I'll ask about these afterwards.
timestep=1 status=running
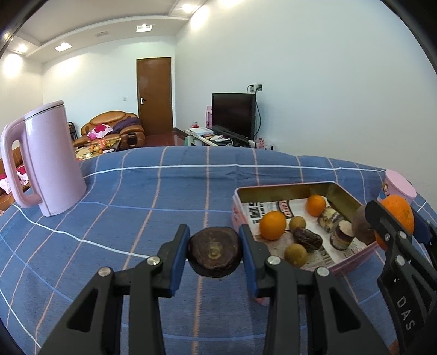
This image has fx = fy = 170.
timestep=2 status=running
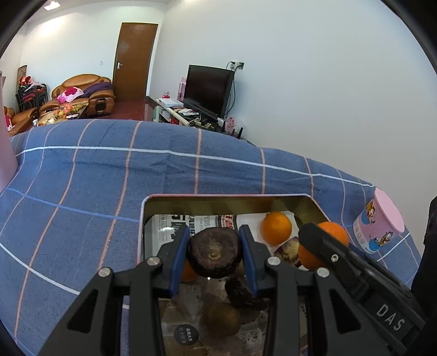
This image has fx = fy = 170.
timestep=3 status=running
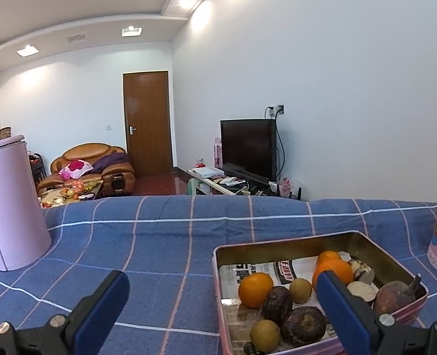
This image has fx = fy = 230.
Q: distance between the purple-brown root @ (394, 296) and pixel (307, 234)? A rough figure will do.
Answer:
roughly 0.17 m
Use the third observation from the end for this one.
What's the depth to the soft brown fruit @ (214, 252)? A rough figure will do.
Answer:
roughly 0.10 m
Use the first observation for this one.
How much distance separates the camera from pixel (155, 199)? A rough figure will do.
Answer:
roughly 0.28 m
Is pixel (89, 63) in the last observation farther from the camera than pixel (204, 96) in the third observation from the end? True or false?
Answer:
true
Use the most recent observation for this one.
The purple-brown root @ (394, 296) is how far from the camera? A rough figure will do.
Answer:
roughly 0.14 m
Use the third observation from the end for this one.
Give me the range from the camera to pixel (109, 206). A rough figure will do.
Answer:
roughly 0.26 m
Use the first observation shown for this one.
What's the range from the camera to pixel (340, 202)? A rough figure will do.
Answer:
roughly 0.24 m
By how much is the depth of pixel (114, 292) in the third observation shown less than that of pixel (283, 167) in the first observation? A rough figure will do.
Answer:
0.21 m
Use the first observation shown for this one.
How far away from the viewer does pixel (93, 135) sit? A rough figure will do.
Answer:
roughly 2.48 m
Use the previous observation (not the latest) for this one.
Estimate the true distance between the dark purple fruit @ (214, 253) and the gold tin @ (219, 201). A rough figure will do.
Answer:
roughly 0.07 m
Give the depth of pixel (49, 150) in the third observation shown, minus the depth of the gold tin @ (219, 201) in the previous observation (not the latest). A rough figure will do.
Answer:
3.16 m
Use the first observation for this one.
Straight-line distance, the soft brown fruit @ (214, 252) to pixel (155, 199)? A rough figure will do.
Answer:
roughly 0.21 m
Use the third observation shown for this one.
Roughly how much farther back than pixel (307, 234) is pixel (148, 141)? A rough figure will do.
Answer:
roughly 3.89 m
